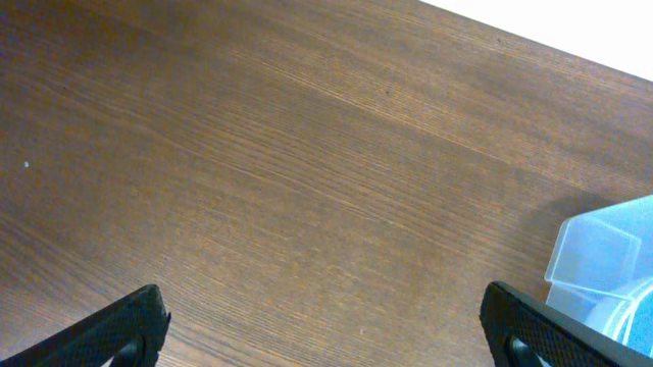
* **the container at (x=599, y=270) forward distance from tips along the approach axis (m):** 0.169
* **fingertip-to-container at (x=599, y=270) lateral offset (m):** right: 0.253
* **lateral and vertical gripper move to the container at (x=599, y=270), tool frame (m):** right: 0.253, down: 0.135
